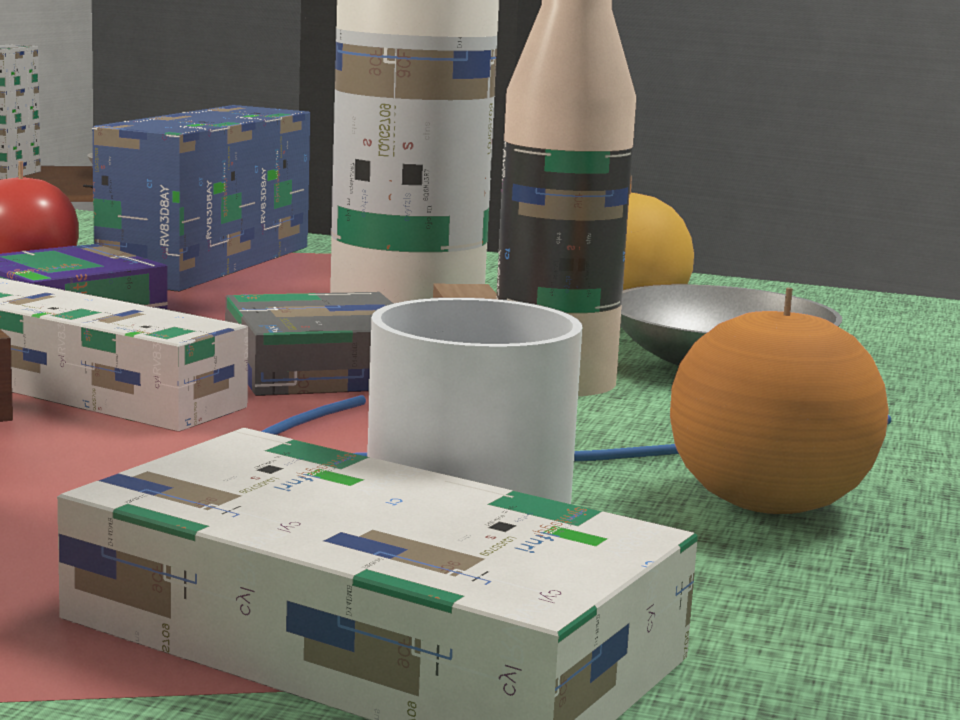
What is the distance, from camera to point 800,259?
127.60 inches

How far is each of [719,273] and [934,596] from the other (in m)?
2.83

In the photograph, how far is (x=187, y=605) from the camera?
17.94 inches

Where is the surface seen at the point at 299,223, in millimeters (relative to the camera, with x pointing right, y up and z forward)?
(-120, 90, 1066)

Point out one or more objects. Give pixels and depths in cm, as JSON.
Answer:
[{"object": "mug", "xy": [477, 391], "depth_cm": 50.9}]

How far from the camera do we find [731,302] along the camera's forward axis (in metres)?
0.88

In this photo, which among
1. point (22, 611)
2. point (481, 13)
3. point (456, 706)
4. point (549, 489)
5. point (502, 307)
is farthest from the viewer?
point (481, 13)

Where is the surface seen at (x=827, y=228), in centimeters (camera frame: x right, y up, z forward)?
(69.1, 26.2, 320.1)

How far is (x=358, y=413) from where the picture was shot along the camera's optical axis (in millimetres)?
710

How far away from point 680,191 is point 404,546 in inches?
116.42

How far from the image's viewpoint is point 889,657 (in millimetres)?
486

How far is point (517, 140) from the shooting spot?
2.412ft

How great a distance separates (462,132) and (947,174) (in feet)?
7.83

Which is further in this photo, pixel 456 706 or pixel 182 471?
pixel 182 471

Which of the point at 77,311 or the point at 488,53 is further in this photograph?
the point at 488,53

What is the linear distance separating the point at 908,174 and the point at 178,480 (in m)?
2.79

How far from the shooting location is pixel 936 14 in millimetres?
3015

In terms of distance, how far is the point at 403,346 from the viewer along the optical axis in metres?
0.52
